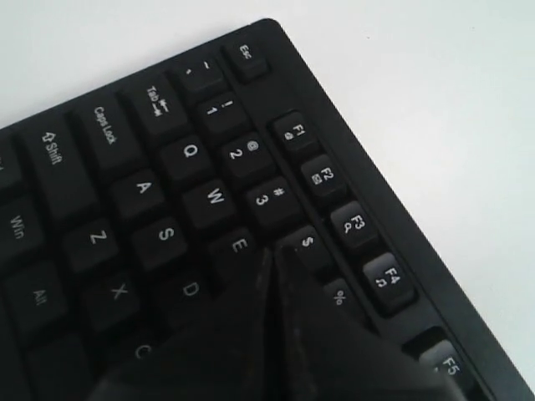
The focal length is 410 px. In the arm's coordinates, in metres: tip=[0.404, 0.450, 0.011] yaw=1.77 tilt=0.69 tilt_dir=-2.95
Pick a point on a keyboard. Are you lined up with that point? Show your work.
Keyboard: at (216, 154)
Going straight down, the gripper lands at: (271, 300)
Offset right in the image ≈ -0.020 m
Offset up in the image ≈ 0.049 m
Image right, in the arm's axes = (cos(yaw), sin(yaw)) = (cos(1.77), sin(1.77)) = (-0.198, 0.980)
Image up, in the arm's axes = (-sin(yaw), cos(yaw)) = (-0.980, -0.198)
Move = offset right × image right + offset up × image up = -0.020 × (-0.198, 0.980) + 0.049 × (-0.980, -0.198) = (-0.044, -0.029) m
Target = tip + move = (0.404, 0.450) + (-0.044, -0.029) = (0.360, 0.421) m
Distance to move = √((-0.044)² + (-0.029)²) = 0.053 m
Lined up (within 0.02 m)? 0.053 ≥ 0.02, so no
